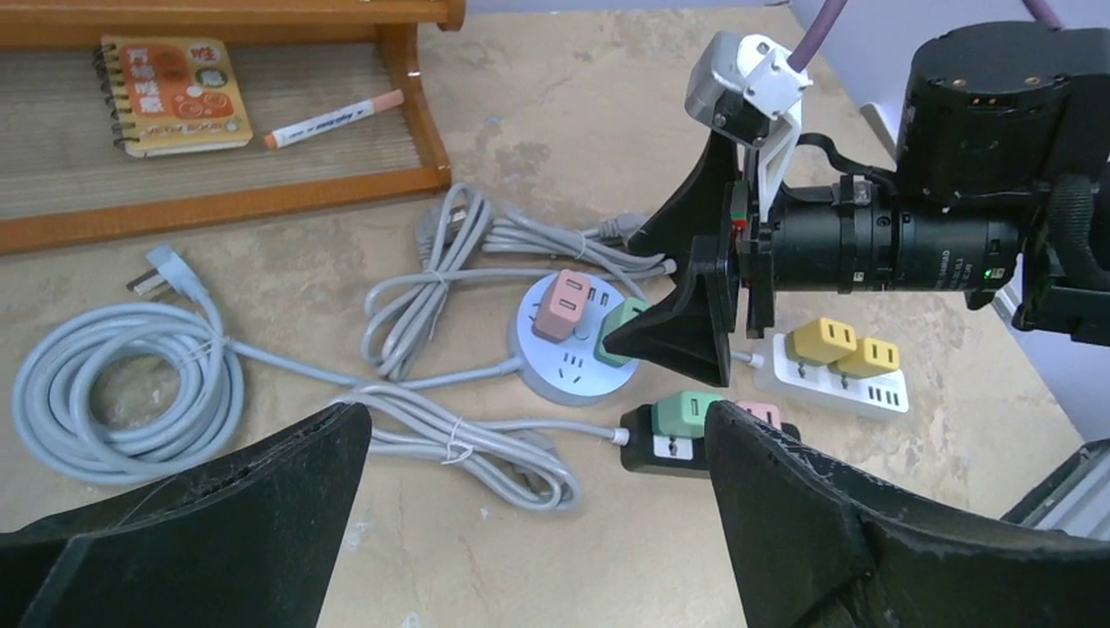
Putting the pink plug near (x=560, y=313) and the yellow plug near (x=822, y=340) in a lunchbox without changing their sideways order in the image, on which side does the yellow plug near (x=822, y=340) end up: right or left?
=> right
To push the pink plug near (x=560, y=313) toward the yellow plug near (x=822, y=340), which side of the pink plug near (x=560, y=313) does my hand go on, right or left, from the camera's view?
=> left
